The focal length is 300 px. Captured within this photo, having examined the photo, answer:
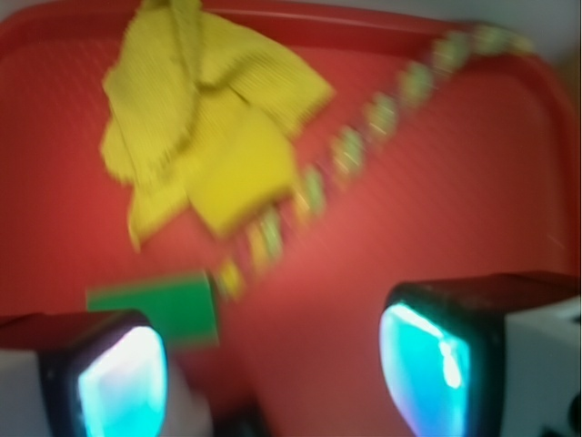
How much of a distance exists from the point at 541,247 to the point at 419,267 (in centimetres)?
8.9

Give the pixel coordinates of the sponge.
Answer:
(240, 177)

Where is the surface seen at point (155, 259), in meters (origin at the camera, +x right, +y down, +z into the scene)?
(-0.067, 0.021, 0.167)

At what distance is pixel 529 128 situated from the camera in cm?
18.9

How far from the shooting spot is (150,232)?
0.167 metres

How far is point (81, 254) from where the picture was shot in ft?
0.540

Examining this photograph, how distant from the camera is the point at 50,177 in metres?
0.168

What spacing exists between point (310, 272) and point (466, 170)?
0.387 feet

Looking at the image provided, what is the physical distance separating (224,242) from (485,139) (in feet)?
0.584

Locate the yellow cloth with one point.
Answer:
[195, 101]

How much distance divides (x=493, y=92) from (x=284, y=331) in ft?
0.677

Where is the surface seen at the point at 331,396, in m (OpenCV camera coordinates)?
(0.031, 0.098, 0.165)

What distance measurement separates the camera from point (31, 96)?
172 mm

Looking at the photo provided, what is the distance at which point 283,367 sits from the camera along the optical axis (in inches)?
6.50

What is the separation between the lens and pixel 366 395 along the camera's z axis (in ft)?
0.547

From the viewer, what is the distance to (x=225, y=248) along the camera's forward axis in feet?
0.555
